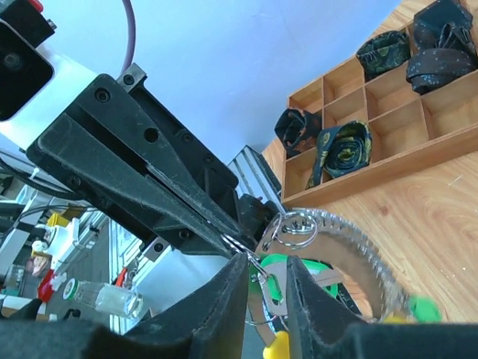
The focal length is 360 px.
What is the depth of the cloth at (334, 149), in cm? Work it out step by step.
Actual size: about 7.5 cm
Edge pixels: (327, 129), (344, 174)
Apparent size = sqrt((344 - 327)^2 + (174 - 129)^2) = 48 px
Distance from the camera = focal length * actual size / apparent size = 360 * 7.5 / 48 = 56.2 cm
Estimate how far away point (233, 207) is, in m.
0.210
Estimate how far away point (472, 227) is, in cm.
43.7
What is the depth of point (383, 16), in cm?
76.4
